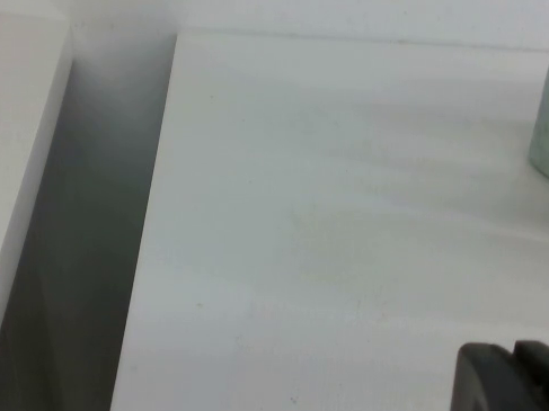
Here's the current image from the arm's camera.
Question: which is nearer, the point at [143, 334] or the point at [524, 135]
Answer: The point at [143, 334].

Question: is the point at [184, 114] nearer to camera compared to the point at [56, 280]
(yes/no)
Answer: Yes.

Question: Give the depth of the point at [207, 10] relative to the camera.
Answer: 56.8 cm.

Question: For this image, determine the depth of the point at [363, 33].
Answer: 58.7 cm.

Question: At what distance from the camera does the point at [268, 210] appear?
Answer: 38.9 cm.

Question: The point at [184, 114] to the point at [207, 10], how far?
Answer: 14.5 cm.

